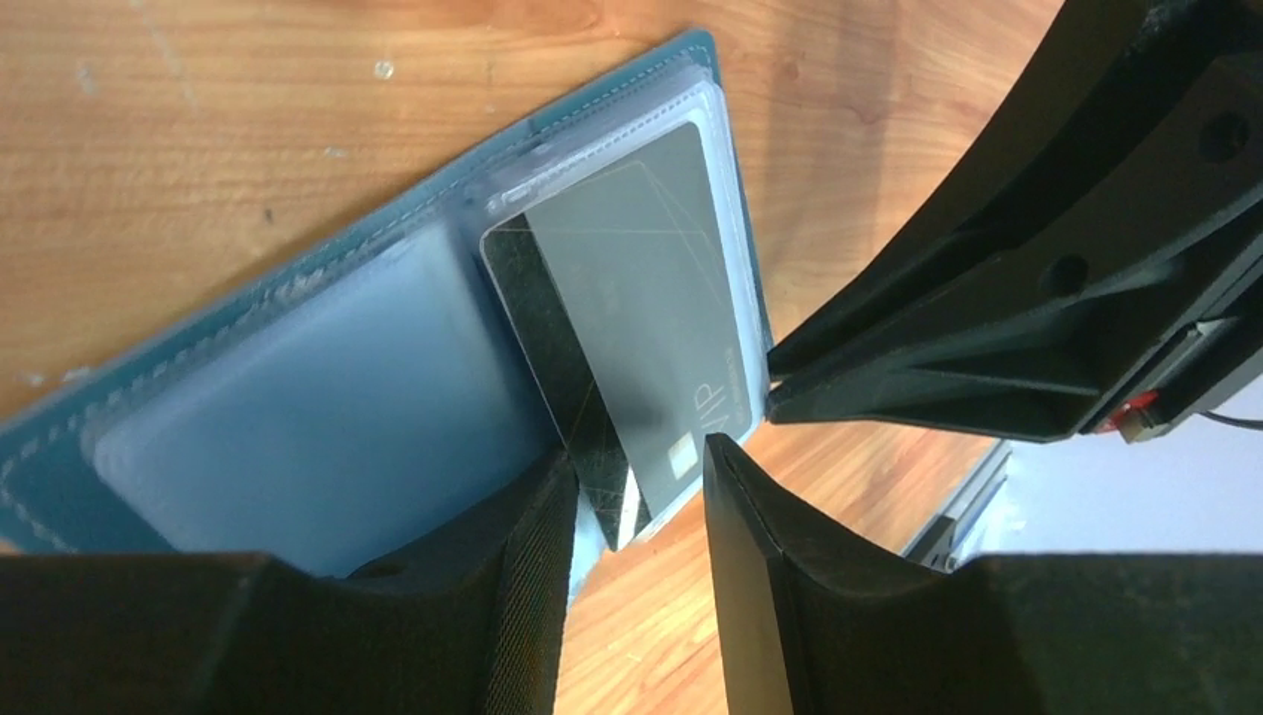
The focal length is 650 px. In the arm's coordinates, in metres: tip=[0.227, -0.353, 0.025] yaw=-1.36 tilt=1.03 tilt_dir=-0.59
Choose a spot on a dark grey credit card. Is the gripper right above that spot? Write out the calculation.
Dark grey credit card: at (641, 313)
Going straight down, the gripper lands at: (639, 444)
Error right in the image ≈ -0.003 m
Error up in the image ≈ 0.031 m
Image right, in the arm's axes = (cos(yaw), sin(yaw)) = (cos(-1.36), sin(-1.36)) = (0.209, -0.978)
Image up, in the arm's axes = (-sin(yaw), cos(yaw)) = (0.978, 0.209)
Move = error right × image right + error up × image up = -0.003 × (0.209, -0.978) + 0.031 × (0.978, 0.209) = (0.030, 0.009) m
Target = tip + move = (0.227, -0.353) + (0.030, 0.009) = (0.257, -0.344) m
Length of the move = √(0.030² + 0.009²) = 0.031 m
Lined up (within 0.02 m)? 0.031 ≥ 0.02, so no
